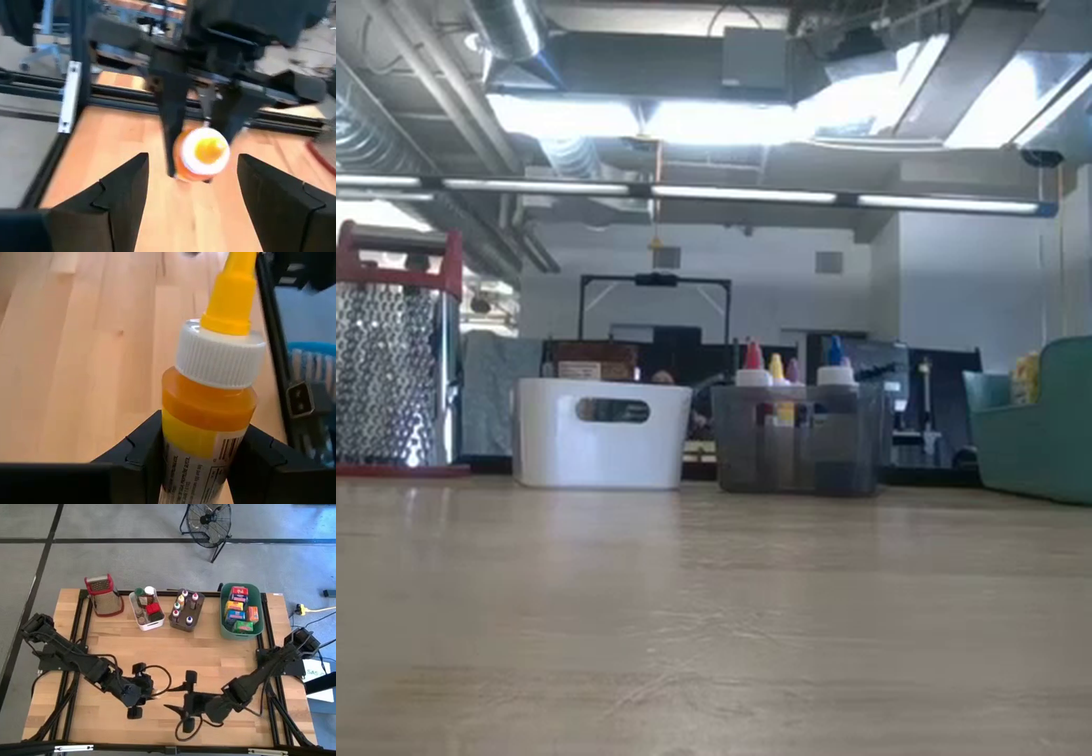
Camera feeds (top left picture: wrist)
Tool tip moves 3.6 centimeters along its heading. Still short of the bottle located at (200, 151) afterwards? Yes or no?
No

